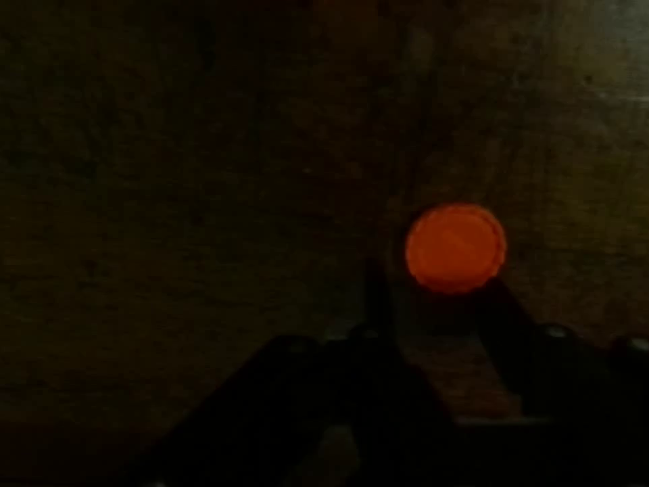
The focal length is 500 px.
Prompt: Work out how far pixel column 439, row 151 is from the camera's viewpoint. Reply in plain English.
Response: Pixel column 439, row 151 sits 14.7 cm from the camera.

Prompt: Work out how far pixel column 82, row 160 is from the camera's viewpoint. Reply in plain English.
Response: Pixel column 82, row 160 sits 15.5 cm from the camera.

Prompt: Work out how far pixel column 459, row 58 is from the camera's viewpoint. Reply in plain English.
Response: Pixel column 459, row 58 sits 13.4 cm from the camera.

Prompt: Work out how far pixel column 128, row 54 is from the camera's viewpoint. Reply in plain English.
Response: Pixel column 128, row 54 sits 13.9 cm from the camera.

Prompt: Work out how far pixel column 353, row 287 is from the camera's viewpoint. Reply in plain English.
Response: Pixel column 353, row 287 sits 17.2 cm from the camera.

